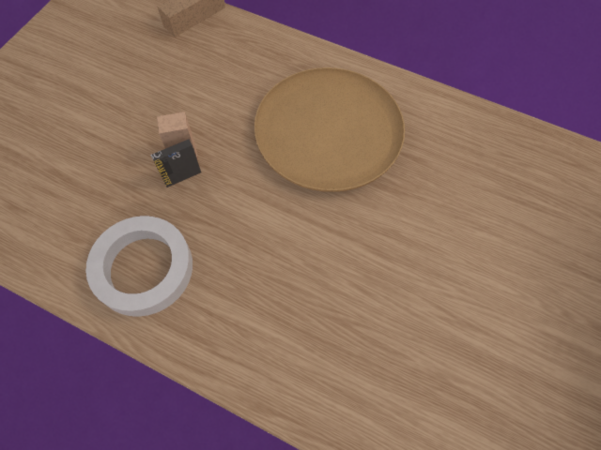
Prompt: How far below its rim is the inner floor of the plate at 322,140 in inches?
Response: 0.6

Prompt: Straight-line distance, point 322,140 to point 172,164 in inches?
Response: 7.7

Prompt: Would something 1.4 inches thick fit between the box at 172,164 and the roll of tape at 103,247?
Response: Yes

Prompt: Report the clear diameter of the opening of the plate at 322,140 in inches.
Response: 7.6

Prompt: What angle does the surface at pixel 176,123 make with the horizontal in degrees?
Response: 0

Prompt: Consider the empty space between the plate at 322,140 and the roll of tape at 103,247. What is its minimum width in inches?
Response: 5.4

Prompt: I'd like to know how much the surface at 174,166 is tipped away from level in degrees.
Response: 90

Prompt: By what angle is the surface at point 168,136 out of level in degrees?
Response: 89

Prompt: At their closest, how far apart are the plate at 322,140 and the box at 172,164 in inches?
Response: 3.1

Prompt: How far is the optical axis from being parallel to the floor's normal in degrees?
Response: 25

